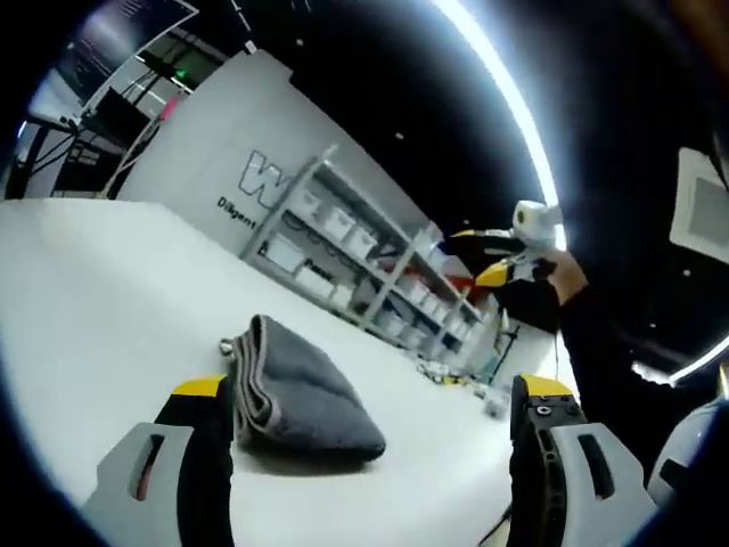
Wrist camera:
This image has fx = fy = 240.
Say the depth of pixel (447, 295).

408.6 centimeters

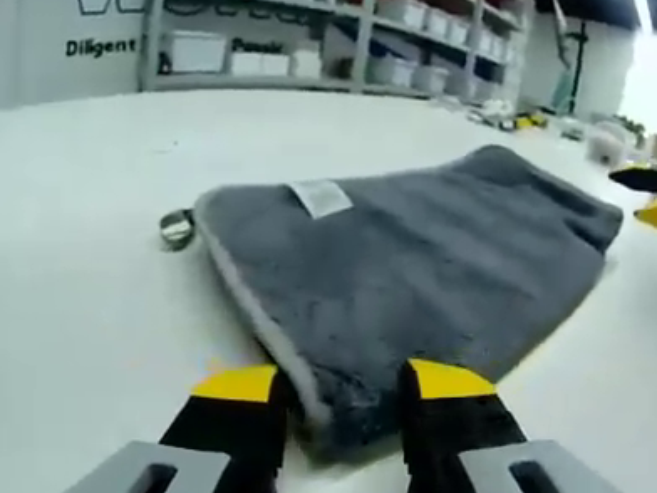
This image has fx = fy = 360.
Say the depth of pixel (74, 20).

166.3 centimeters

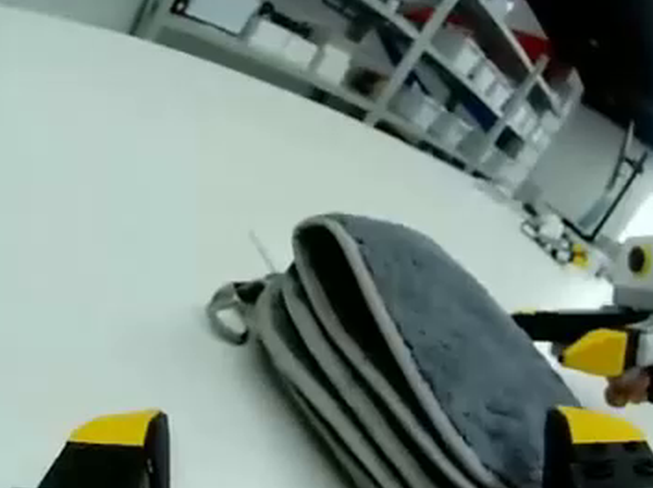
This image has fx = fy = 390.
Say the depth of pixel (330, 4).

239.8 centimeters

